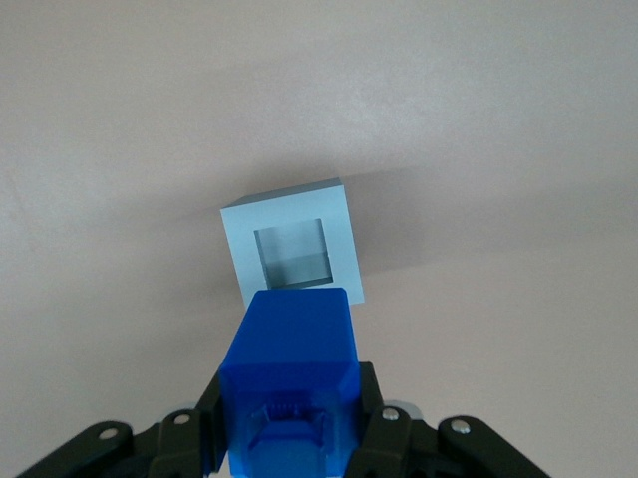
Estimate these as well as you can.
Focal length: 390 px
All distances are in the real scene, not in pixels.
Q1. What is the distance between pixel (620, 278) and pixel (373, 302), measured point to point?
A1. ~236 mm

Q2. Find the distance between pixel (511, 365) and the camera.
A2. ~384 mm

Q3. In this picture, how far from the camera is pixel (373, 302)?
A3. ~371 mm

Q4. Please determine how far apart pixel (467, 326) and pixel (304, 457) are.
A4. ~304 mm

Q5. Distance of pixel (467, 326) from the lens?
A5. ~375 mm

